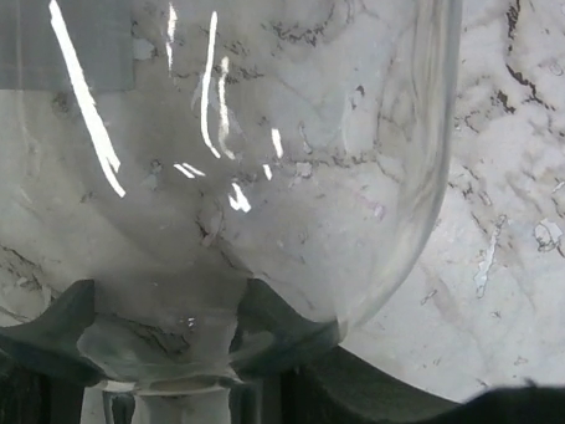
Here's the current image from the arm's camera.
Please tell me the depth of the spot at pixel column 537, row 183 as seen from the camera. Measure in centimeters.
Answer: Approx. 15.7 centimetres.
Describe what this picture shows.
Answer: A clear, see-through container with bright reflections lies on a pale marble-patterned surface, with dark gripper fingers at the bottom edge.
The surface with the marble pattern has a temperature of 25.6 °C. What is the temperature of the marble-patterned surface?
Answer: The marble-patterned surface is at 25.6 °C.
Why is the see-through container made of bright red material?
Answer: It isn't red; it's clear and colourless.
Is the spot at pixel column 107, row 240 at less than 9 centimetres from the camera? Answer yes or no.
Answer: No.
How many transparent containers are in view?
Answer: Just one.
